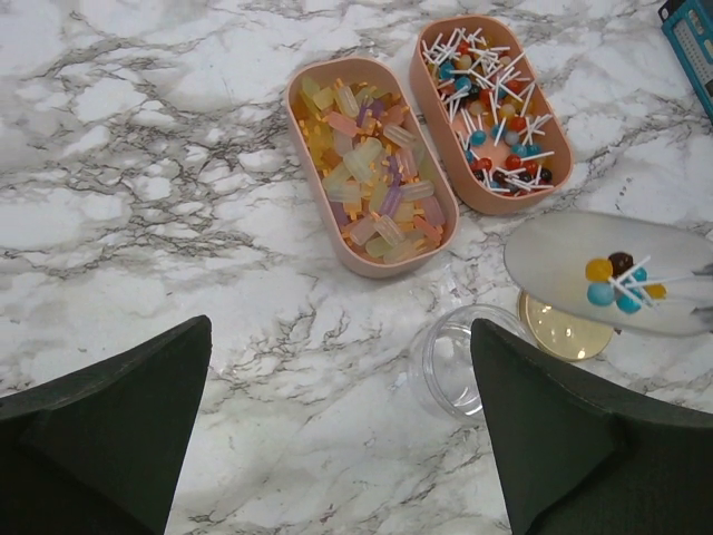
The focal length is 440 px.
range to the translucent scoop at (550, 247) - 242 mm
the translucent scoop lateral displacement from the gripper axis - right: 113 mm
required lateral move for the gold lid - right
